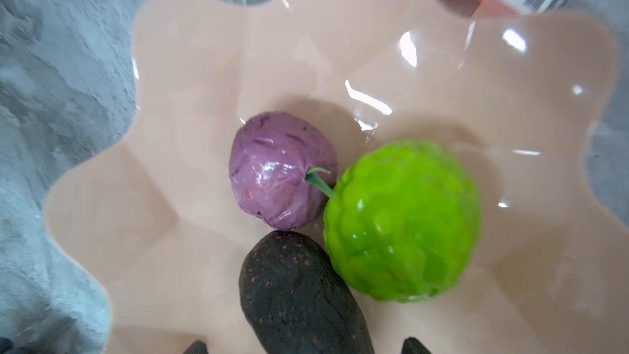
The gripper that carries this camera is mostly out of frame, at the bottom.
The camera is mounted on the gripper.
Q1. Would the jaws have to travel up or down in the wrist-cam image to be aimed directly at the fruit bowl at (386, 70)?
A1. Up.

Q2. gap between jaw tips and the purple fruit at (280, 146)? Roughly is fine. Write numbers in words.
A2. Three inches.

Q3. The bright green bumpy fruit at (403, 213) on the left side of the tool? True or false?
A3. False.

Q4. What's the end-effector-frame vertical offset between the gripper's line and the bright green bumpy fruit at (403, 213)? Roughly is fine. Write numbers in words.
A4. Up two inches.

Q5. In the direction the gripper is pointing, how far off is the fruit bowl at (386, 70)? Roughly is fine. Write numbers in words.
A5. Three inches.

